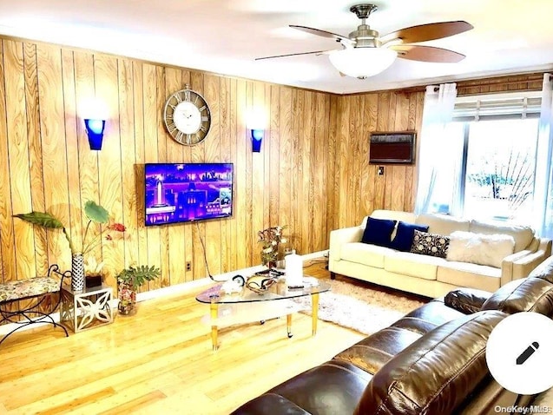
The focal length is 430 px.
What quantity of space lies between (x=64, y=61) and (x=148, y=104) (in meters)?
0.84

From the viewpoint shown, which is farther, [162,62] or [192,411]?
[162,62]

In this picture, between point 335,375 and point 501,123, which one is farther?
point 501,123

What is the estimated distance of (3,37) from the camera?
336 cm

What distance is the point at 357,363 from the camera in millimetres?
2164

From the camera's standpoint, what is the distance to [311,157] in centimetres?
605

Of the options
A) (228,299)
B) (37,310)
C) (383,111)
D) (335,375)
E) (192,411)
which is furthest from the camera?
(383,111)

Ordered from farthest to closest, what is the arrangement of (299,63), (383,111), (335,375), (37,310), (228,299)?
(383,111) → (299,63) → (37,310) → (228,299) → (335,375)

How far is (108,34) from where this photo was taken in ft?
11.6

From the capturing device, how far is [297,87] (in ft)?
18.6

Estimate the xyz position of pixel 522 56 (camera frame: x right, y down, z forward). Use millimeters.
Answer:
(2347, -1439, 4087)

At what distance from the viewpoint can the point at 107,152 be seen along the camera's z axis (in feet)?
13.2

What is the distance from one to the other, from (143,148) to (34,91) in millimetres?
1061

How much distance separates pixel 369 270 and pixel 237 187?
5.95 feet

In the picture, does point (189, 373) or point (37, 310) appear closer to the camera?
point (189, 373)

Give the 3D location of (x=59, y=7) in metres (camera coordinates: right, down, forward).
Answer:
(-1.47, -1.36, 2.91)

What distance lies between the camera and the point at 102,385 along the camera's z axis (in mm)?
2814

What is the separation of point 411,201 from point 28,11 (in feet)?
15.0

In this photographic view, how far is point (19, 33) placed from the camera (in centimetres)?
338

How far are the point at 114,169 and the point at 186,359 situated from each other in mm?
1955

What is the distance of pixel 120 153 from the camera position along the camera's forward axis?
13.5 ft

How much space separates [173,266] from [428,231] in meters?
2.90

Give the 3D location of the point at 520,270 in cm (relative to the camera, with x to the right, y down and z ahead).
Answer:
(213, 55, 374)
